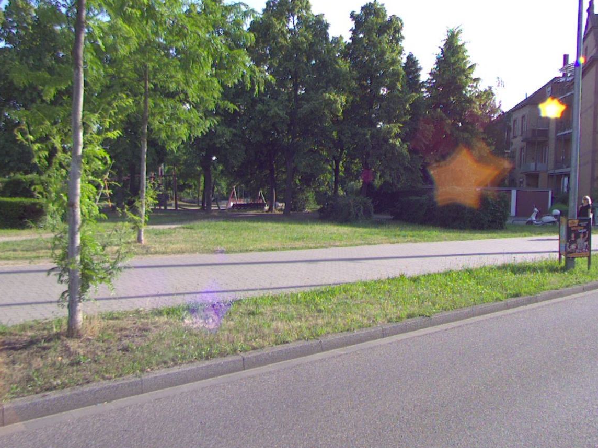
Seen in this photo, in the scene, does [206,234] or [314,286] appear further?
[206,234]

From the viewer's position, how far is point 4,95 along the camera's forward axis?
25403 mm

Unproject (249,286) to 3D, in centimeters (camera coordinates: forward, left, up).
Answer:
(794, 76, -92)

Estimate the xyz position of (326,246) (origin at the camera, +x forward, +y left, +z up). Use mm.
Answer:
(14118, -752, -579)

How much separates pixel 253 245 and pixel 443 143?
21815 millimetres

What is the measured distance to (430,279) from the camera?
30.3 feet

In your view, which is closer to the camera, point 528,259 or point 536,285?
point 536,285

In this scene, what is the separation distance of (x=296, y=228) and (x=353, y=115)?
12.9 meters

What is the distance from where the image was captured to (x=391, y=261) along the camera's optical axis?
11.7 metres

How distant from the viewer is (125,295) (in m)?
7.07

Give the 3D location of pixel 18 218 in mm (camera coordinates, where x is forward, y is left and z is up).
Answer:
(17159, 9366, 174)

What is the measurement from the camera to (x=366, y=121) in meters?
30.3

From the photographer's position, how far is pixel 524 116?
208 ft

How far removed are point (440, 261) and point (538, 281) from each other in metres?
2.51

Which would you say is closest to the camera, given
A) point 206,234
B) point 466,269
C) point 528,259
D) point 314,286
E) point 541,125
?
point 314,286

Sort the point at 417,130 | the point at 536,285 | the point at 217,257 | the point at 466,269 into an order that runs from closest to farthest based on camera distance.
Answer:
1. the point at 536,285
2. the point at 466,269
3. the point at 217,257
4. the point at 417,130

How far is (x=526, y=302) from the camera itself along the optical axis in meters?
8.46

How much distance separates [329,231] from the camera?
18.9 metres

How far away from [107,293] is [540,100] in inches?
2518

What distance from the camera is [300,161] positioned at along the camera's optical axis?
92.7ft

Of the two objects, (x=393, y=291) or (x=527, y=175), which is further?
(x=527, y=175)

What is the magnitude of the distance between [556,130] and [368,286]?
57.2 m

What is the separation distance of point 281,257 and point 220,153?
18.7m
